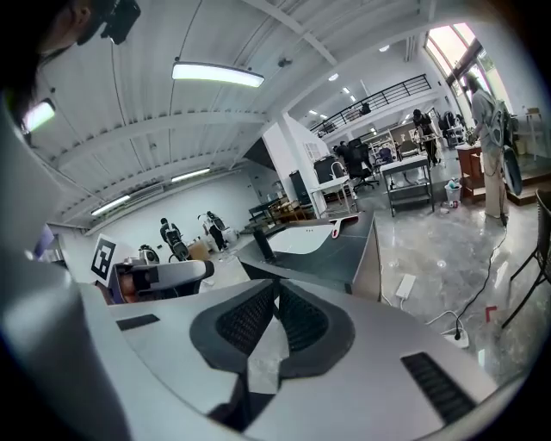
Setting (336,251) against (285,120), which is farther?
(285,120)

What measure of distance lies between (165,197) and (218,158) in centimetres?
231.9

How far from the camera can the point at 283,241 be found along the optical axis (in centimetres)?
76.4

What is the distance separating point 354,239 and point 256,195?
17.665 feet

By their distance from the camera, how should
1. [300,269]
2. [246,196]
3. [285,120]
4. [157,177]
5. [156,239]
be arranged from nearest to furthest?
[300,269]
[285,120]
[157,177]
[156,239]
[246,196]

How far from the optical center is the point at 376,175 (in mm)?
3215

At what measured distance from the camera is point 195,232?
4176mm

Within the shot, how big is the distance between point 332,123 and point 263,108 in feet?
18.25

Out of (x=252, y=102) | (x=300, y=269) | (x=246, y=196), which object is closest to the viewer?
(x=300, y=269)

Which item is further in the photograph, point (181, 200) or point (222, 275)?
point (181, 200)

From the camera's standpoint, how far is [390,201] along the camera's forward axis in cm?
166.8

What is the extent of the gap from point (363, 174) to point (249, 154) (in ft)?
11.64

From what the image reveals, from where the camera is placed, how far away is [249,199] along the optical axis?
212.63 inches

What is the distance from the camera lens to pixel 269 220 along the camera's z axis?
389.0 cm

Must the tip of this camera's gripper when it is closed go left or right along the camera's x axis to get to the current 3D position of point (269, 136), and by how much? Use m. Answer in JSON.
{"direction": "left", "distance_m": 0.220}

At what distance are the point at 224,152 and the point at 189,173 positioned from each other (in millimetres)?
1271

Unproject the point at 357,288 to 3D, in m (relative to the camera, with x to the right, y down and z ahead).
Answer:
(0.241, 0.217, 0.326)

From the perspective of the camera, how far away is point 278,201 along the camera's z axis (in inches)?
136.37

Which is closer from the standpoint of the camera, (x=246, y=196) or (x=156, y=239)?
(x=156, y=239)

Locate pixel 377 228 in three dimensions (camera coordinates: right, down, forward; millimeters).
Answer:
(1447, 175, 1611)

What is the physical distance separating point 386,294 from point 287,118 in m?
3.33

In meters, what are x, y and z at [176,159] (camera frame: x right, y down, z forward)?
(-2.618, -1.471, 2.717)

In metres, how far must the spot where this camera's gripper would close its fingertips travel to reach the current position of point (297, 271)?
0.36

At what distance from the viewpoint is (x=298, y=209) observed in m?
3.08

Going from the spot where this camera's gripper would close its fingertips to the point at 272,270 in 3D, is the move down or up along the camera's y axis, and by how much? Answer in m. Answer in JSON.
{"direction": "down", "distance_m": 0.184}

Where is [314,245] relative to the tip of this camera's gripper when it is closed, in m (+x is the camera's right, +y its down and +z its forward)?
(0.170, 0.075, 0.442)

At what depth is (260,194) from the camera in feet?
17.27
